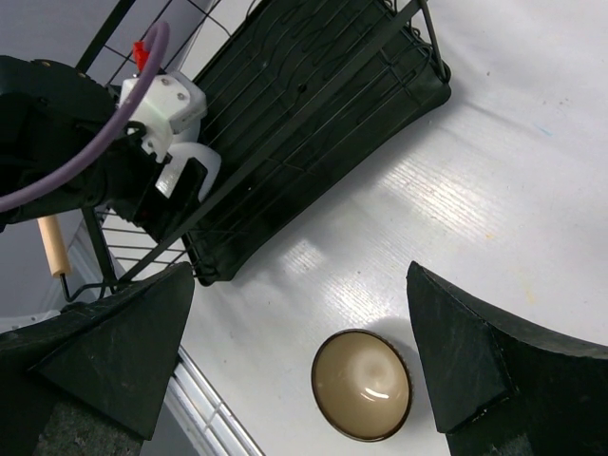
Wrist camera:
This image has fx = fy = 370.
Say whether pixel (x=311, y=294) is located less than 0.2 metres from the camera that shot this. No
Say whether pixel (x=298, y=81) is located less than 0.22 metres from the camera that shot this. No
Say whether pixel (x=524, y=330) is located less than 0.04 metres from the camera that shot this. No
